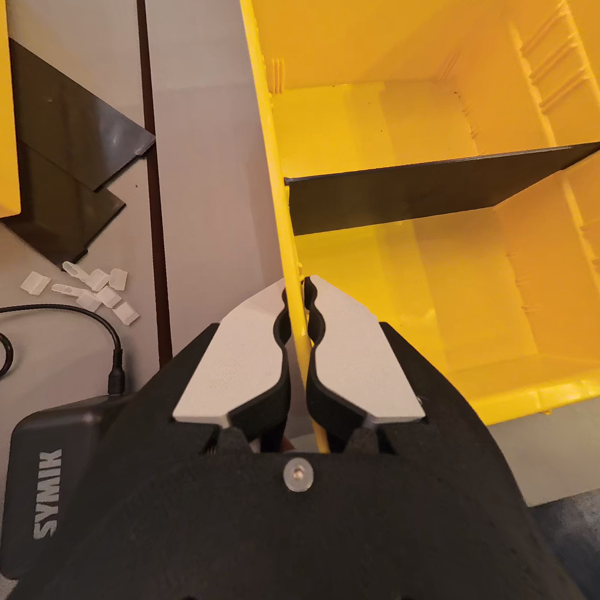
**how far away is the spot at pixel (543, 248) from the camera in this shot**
Maybe 18.9 centimetres.

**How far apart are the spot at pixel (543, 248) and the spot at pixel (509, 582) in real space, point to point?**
Best guess: 22.9 centimetres.

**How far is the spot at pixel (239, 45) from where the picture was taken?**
Close to 24.9 centimetres.

